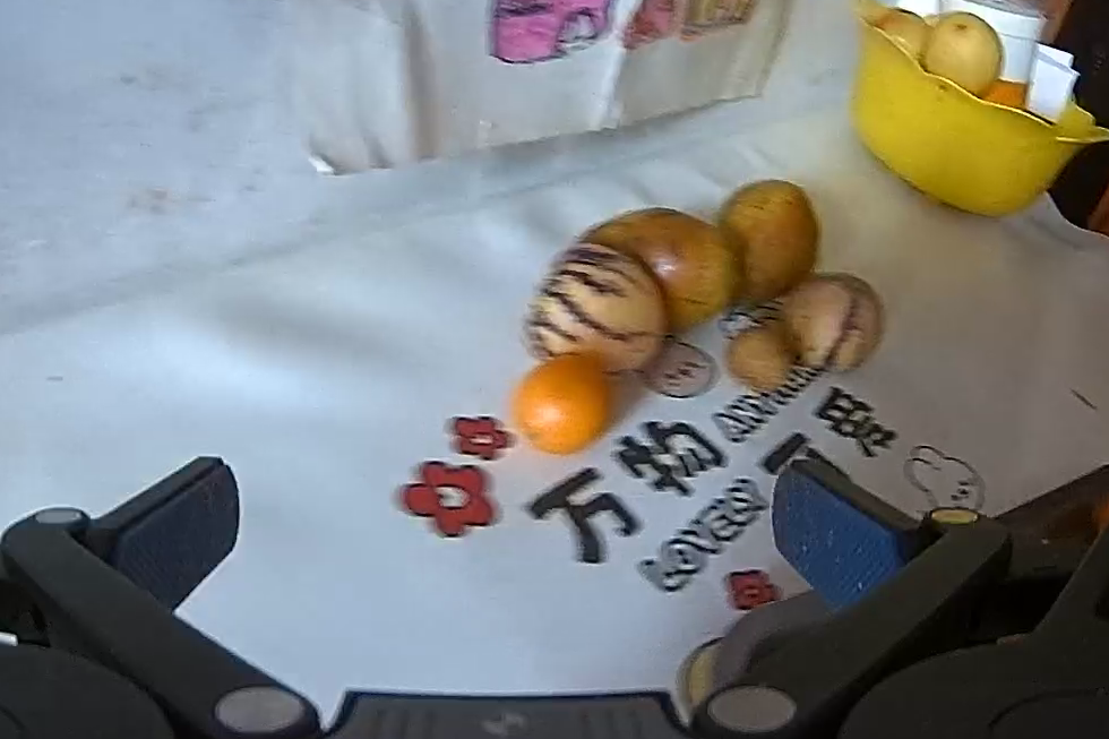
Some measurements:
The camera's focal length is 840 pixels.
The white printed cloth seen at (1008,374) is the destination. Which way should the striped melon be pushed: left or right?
right
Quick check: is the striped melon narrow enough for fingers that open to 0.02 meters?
nope
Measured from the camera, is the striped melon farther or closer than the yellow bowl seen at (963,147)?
closer
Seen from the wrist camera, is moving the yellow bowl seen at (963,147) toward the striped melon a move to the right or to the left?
left
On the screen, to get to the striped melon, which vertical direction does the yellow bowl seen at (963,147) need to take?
down
